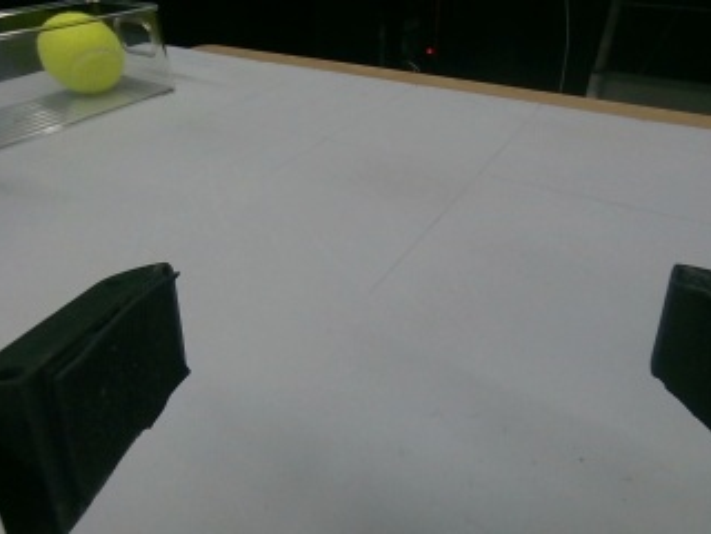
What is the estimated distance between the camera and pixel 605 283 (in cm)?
21.4

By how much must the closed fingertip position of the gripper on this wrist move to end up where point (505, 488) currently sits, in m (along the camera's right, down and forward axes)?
(0.031, 0.059, 0.030)

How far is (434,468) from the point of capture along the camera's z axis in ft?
0.49

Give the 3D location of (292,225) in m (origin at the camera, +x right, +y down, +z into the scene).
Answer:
(-0.034, -0.022, 0.265)

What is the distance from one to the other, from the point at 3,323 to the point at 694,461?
0.27 metres

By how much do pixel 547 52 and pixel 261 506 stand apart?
1.65 m

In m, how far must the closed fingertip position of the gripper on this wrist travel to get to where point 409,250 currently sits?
0.13

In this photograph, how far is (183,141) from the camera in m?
0.37

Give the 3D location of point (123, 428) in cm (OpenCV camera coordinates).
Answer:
(-3.5, 2.5, 7.5)

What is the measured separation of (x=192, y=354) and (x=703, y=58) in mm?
1614

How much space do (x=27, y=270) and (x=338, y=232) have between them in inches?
6.04

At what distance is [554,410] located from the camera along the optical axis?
0.532 feet

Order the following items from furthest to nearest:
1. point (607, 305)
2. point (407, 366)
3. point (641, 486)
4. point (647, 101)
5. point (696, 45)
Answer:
point (647, 101) → point (696, 45) → point (607, 305) → point (407, 366) → point (641, 486)

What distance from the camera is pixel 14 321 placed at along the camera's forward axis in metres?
0.21

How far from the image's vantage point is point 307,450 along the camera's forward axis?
15.6cm

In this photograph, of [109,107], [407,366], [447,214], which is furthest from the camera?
[109,107]

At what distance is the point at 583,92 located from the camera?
57.88 inches

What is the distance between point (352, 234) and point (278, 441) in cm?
12.3

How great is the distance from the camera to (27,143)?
14.70 inches

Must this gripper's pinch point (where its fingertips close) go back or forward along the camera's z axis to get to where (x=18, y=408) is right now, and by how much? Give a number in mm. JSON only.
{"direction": "back", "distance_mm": 54}

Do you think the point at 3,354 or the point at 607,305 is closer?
the point at 3,354

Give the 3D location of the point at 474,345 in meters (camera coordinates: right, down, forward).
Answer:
(0.047, 0.031, 0.188)

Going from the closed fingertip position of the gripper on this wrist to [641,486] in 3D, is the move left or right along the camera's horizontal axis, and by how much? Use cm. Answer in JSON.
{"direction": "right", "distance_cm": 7.1}

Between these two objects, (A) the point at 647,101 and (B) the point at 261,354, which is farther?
(A) the point at 647,101

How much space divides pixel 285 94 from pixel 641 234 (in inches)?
12.83

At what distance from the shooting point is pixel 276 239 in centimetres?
25.5

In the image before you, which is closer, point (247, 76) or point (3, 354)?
point (3, 354)
